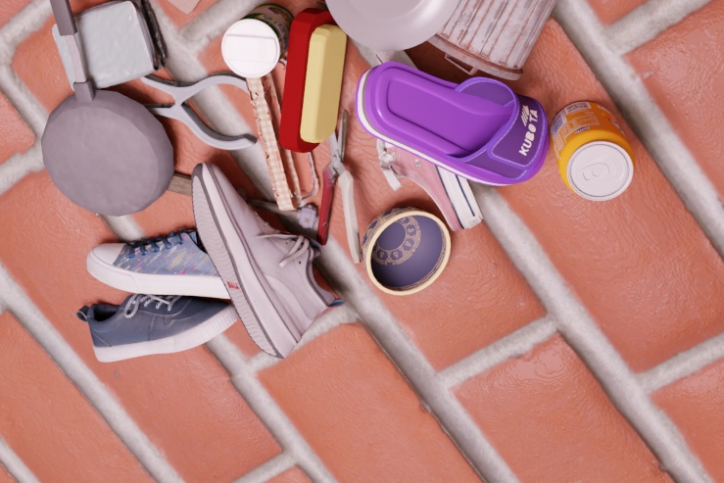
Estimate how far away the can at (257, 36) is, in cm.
105.5
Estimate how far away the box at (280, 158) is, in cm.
111.7
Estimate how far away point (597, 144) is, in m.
0.97
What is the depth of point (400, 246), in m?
1.10
